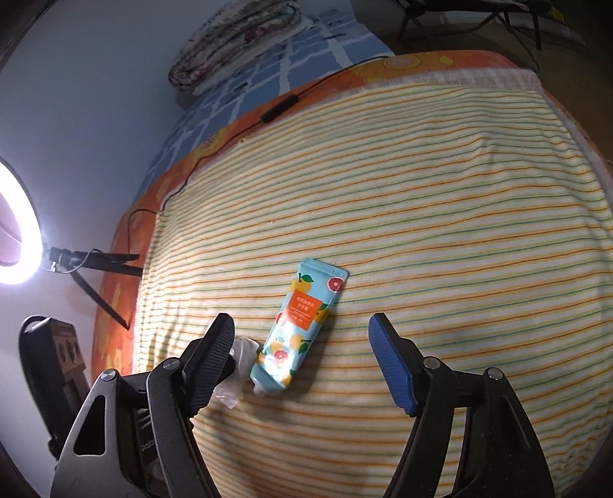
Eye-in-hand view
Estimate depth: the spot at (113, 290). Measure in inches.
18
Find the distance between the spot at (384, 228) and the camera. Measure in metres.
0.16
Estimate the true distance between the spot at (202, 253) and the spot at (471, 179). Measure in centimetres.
27
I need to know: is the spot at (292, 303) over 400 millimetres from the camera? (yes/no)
no
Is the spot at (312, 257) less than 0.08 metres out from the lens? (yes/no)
no
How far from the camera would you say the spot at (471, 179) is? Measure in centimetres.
13
